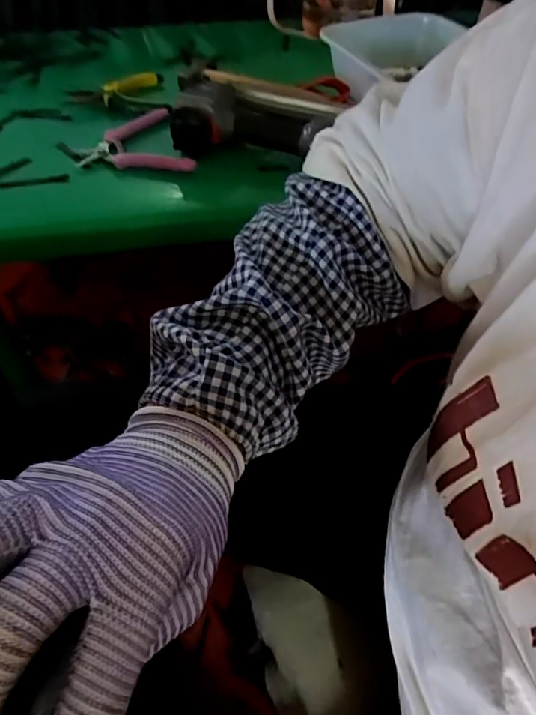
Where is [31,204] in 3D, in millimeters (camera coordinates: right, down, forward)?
(-254, -165, 526)

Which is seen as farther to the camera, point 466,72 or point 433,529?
point 433,529

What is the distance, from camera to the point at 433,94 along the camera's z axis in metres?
0.251

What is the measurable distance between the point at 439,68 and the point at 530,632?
0.275 m

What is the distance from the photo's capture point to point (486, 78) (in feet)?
0.769

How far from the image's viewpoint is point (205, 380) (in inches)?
9.09

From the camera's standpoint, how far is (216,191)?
543 mm

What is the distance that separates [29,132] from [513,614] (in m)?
0.692

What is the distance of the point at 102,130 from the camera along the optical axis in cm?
61.7

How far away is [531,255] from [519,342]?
0.129 feet

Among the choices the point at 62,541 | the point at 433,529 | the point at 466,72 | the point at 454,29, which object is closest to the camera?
the point at 62,541

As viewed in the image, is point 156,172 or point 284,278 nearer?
point 284,278

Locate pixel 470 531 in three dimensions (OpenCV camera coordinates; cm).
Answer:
(9.6, 8.2, 23.1)

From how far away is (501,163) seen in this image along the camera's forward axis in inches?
8.84

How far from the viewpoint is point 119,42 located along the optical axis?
2.670ft

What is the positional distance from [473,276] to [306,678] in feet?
1.242

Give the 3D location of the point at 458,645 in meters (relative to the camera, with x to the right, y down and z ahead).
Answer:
(0.104, 0.157, 0.266)

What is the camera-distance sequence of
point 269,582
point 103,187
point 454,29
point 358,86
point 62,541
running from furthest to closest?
1. point 454,29
2. point 358,86
3. point 103,187
4. point 269,582
5. point 62,541

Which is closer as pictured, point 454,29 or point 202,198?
point 202,198

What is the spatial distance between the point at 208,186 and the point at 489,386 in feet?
1.352

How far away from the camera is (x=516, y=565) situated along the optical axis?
0.214m

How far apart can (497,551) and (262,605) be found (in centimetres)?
32.0

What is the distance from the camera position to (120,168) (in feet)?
1.860
